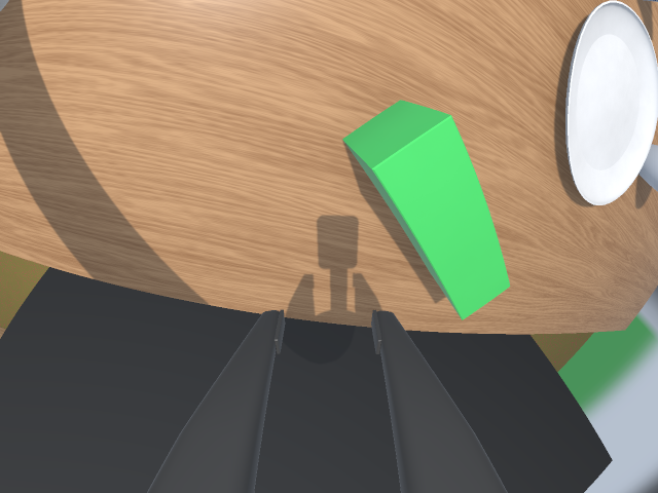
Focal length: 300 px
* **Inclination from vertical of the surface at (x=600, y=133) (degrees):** 90 deg
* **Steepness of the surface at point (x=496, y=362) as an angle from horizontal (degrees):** 90 deg
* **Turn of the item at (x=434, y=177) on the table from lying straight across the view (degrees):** 55 deg
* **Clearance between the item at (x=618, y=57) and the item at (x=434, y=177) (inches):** 5.4 in
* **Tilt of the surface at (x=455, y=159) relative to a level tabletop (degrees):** 0 deg
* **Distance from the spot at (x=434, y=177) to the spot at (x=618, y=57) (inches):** 13.4 in
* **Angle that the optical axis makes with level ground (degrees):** 55 deg
